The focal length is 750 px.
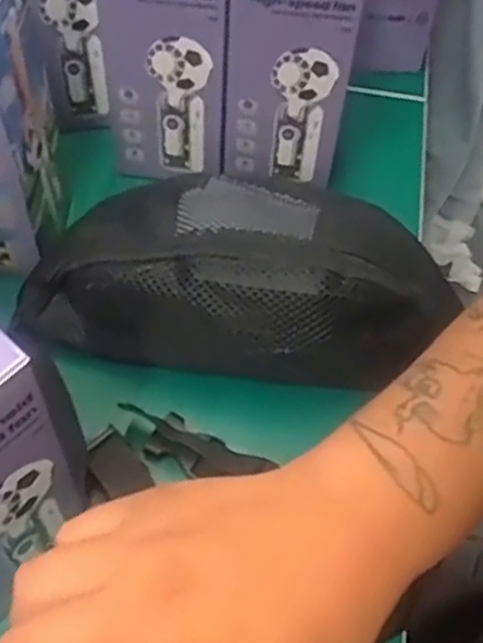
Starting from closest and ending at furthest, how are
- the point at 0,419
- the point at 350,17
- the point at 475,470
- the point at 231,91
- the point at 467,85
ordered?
the point at 0,419, the point at 475,470, the point at 350,17, the point at 231,91, the point at 467,85

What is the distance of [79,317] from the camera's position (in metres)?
0.459

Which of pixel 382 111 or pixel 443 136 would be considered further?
pixel 443 136

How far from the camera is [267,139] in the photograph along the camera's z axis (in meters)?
0.524

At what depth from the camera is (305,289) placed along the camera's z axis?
0.410m

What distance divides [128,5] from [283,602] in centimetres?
35.2

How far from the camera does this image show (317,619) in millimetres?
262

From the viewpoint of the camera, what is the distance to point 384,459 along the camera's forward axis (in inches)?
11.67

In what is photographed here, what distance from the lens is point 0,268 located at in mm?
500

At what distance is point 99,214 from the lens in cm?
50.3

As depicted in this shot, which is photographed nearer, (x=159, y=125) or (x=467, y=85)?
(x=159, y=125)

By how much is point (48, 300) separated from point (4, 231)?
54 millimetres

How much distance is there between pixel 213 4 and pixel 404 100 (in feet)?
0.831

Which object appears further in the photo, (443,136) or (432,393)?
(443,136)

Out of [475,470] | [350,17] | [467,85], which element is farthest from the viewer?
[467,85]

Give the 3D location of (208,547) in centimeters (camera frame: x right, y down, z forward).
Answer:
(-1.2, 7.9, 26.4)

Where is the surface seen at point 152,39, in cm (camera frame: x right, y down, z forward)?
(-5.6, -17.7, 46.3)

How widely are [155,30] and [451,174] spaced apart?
2.807ft

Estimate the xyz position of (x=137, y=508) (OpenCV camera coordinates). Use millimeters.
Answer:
(-40, 72, 291)

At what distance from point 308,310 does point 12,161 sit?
0.186m

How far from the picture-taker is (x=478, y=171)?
1.391 meters

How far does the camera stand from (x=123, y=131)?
0.534 meters

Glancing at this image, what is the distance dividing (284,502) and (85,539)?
75 mm
